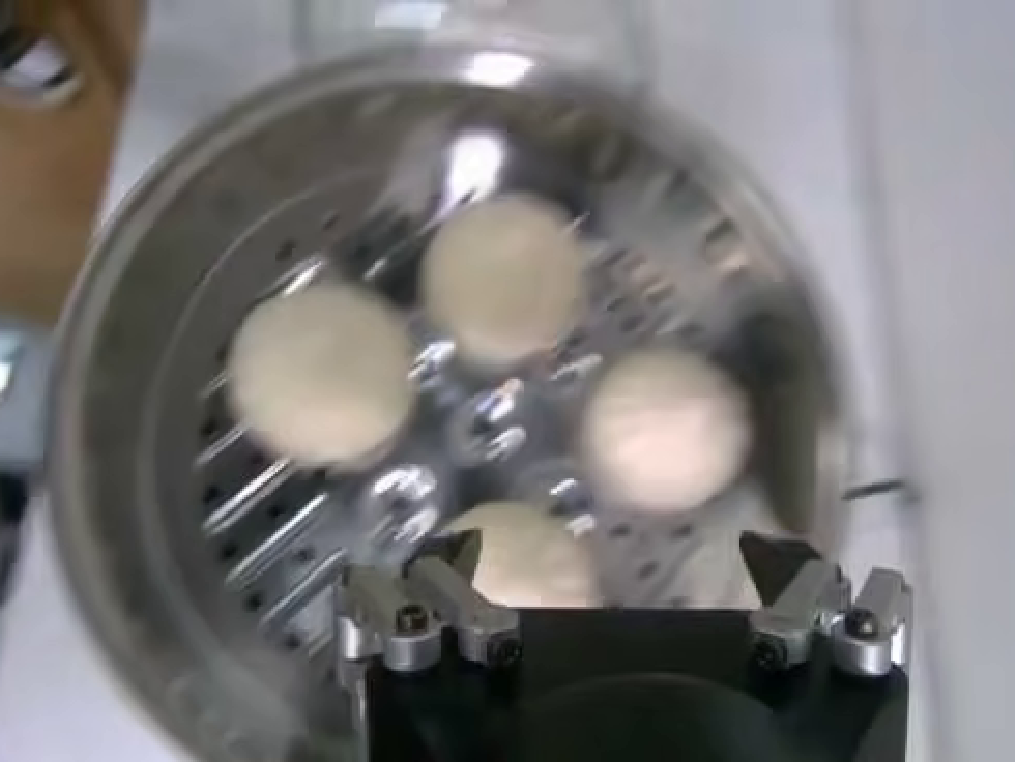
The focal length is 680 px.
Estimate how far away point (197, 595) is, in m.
0.264
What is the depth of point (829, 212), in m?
0.570
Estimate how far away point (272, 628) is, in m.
0.273
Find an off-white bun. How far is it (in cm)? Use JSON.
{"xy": [322, 392], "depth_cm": 28.1}
